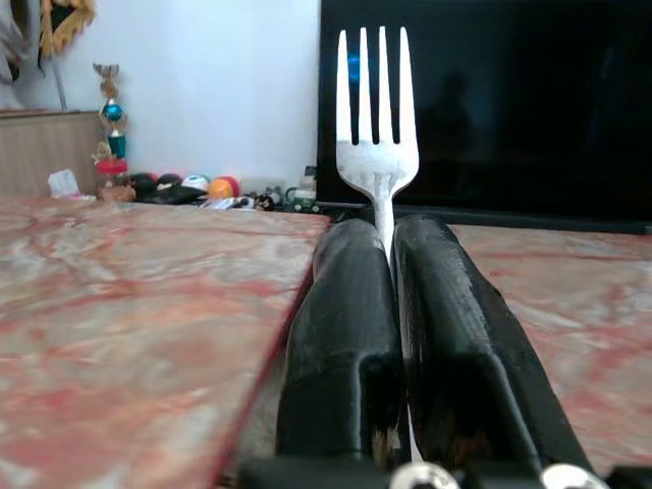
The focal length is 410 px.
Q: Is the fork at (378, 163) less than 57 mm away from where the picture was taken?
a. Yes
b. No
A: b. No
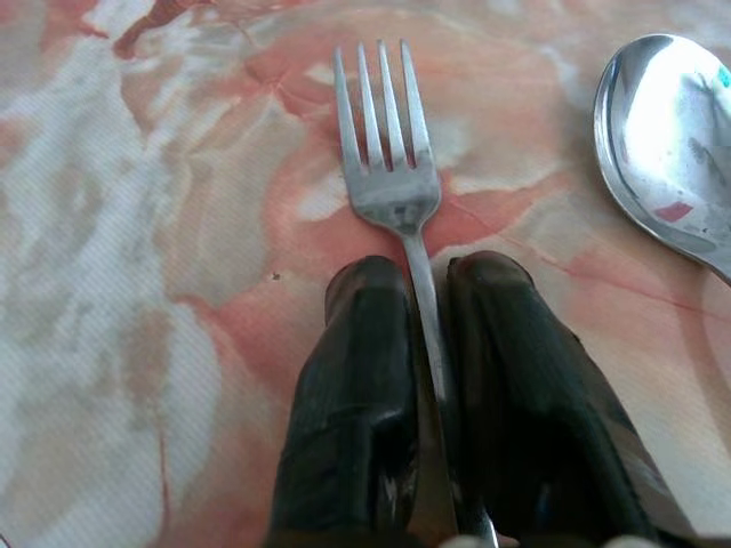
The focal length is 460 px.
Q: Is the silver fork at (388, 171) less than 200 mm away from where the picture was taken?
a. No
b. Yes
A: b. Yes
